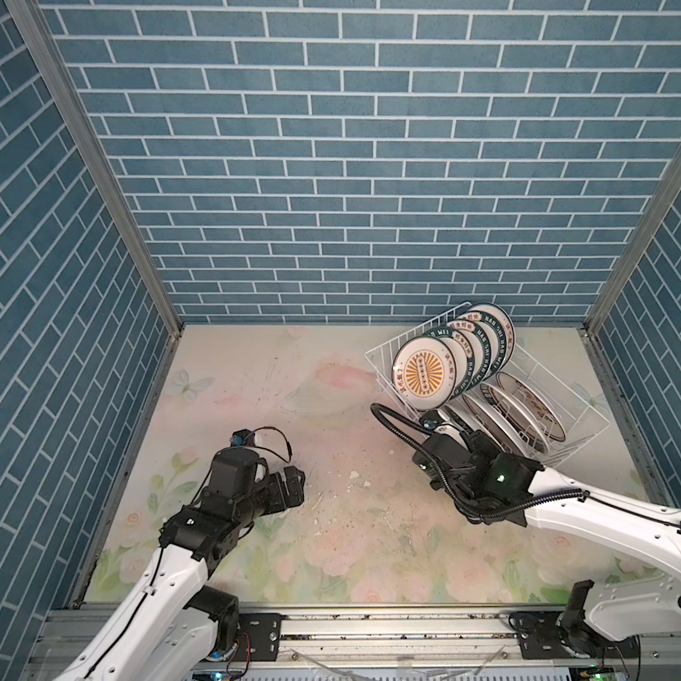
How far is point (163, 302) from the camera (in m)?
1.182
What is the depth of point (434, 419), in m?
0.718
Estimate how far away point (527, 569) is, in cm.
82.7
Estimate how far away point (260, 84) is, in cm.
80.1
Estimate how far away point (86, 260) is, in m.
0.878
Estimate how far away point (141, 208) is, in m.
0.992
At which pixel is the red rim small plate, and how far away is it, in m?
(510, 341), 1.029 m
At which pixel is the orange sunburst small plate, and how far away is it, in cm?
(425, 370), 103.5 cm
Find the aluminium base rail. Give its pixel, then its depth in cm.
(254, 634), 74.7 cm
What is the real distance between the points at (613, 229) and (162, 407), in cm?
116.3
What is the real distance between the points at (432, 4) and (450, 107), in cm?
16.3
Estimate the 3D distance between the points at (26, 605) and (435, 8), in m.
1.186
